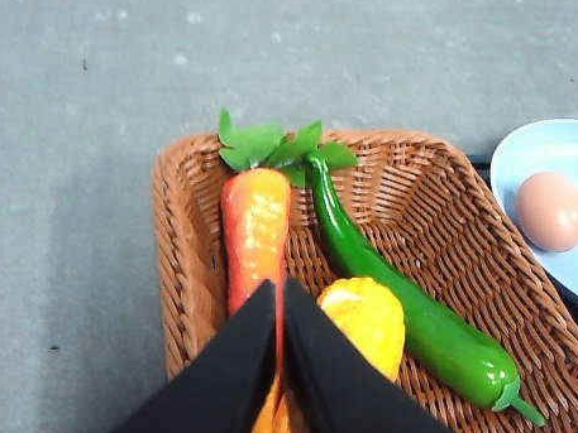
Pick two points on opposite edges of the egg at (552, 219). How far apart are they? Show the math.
Actual size ≈ 5.5 cm
Edge pixels: (552, 172), (552, 250)
Size in the image = 250 - 172 = 78 px
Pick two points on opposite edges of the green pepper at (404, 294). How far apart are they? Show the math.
Actual size ≈ 14.5 cm
Edge pixels: (312, 196), (508, 406)
Size in the image = sqrt((508 - 312)^2 + (406 - 196)^2) = 287 px
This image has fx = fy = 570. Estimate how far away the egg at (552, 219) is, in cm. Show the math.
Distance = focal length * actual size / size in the image = 570 * 5.5 / 78 = 40.2 cm
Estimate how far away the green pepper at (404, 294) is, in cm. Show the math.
Distance = focal length * actual size / size in the image = 570 * 14.5 / 287 = 28.8 cm
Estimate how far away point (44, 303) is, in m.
0.316
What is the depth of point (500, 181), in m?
0.426
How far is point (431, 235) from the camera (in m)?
0.368
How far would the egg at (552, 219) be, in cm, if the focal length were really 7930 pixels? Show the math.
Distance = focal length * actual size / size in the image = 7930 * 5.5 / 78 = 559.2 cm
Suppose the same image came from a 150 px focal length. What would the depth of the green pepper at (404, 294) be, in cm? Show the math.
Distance = focal length * actual size / size in the image = 150 * 14.5 / 287 = 7.6 cm
